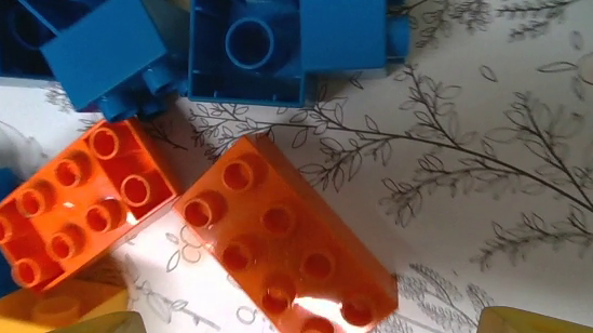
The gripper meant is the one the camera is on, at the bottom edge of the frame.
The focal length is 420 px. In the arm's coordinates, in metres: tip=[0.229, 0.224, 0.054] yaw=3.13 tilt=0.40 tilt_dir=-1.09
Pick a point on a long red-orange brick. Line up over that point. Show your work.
Long red-orange brick: at (283, 250)
Spot straight below the gripper: (326, 293)
Offset right in the picture ≈ -0.011 m
Offset up in the picture ≈ 0.011 m
Picture right, in the arm's axes = (cos(yaw), sin(yaw)) = (cos(3.13), sin(3.13)) = (-1.000, 0.012)
Picture up, in the arm's axes = (-sin(yaw), cos(yaw)) = (-0.012, -1.000)
Move = offset right × picture right + offset up × picture up = -0.011 × (-1.000, 0.012) + 0.011 × (-0.012, -1.000) = (0.011, -0.011) m
Target = tip + move = (0.229, 0.224) + (0.011, -0.011) = (0.240, 0.213) m
Length of the move = √(0.011² + (-0.011)²) = 0.016 m
Lined up before moving (within 0.02 m)? 0.016 < 0.02, so yes
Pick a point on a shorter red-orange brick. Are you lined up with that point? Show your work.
Shorter red-orange brick: at (71, 217)
Spot straight below the gripper: (326, 293)
Offset right in the picture ≈ -0.078 m
Offset up in the picture ≈ 0.018 m
Picture right, in the arm's axes = (cos(yaw), sin(yaw)) = (cos(3.13), sin(3.13)) = (-1.000, 0.012)
Picture up, in the arm's axes = (-sin(yaw), cos(yaw)) = (-0.012, -1.000)
Move = offset right × picture right + offset up × picture up = -0.078 × (-1.000, 0.012) + 0.018 × (-0.012, -1.000) = (0.078, -0.019) m
Target = tip + move = (0.229, 0.224) + (0.078, -0.019) = (0.307, 0.205) m
Length of the move = √(0.078² + (-0.019)²) = 0.080 m
Lined up (within 0.02 m)? 0.080 ≥ 0.02, so no
